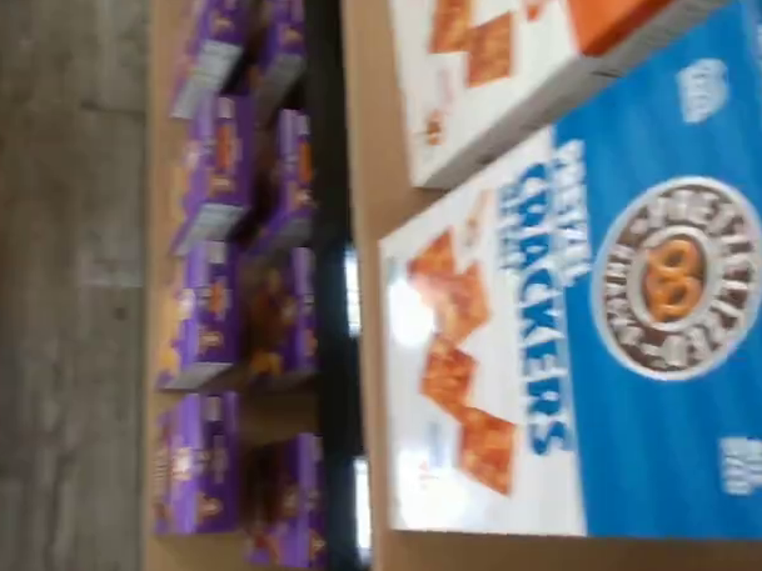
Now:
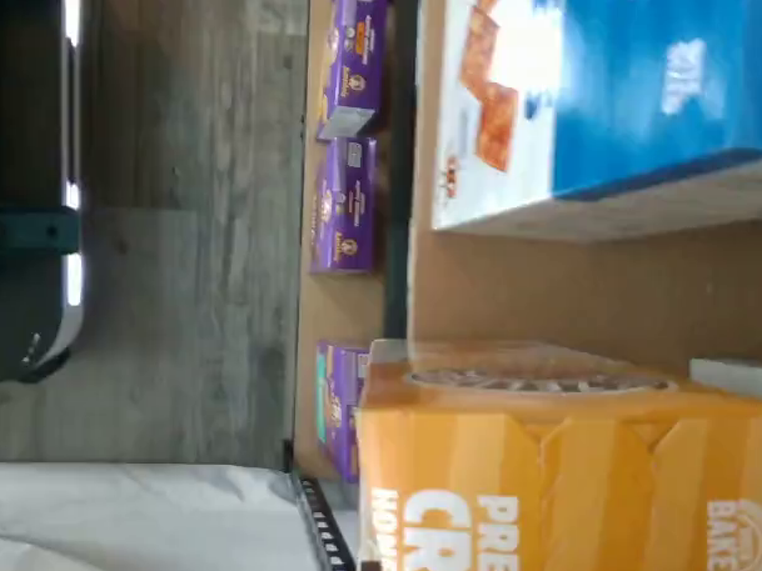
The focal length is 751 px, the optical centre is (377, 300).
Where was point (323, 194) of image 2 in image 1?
[176, 451]
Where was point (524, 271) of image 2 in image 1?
[479, 558]
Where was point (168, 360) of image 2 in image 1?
out of view
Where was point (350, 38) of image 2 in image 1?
[204, 299]
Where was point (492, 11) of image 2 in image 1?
[465, 345]
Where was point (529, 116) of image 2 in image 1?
[538, 451]
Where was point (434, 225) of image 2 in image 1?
[396, 526]
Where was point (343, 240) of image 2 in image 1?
[206, 500]
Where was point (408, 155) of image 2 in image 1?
[351, 450]
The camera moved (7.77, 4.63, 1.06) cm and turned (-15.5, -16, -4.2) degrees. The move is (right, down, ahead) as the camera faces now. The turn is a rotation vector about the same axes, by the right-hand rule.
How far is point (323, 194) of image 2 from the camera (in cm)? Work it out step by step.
Same point in image 1: (176, 451)
Lens distortion: small
Without the rotation = (176, 451) rotated by (15.5, 16, 4.2) degrees = (390, 236)
Disparity in x = 390 − 323 = 67 px
Pixels from centre = 390 − 377 = 13 px
Depth = (focal length × move right − pixels from centre × move ahead) ÷ disparity = (751 × 7.77 − 13 × 1.06) ÷ 67 = (5835.27 − 13.78) ÷ 67 = 5821.49 ÷ 67 = 86.9 cm
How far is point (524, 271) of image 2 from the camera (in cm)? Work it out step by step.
Same point in image 1: (479, 558)
Lens distortion: small
Without the rotation = (479, 558) rotated by (15.5, 16, 4.2) degrees = (683, 370)
Disparity in x = 683 − 524 = 159 px
Pixels from centre = 683 − 377 = 306 px
Depth = (focal length × move right − pixels from centre × move ahead) ÷ disparity = (751 × 7.77 − 306 × 1.06) ÷ 159 = (5835.27 − 324.36) ÷ 159 = 5510.91 ÷ 159 = 34.7 cm
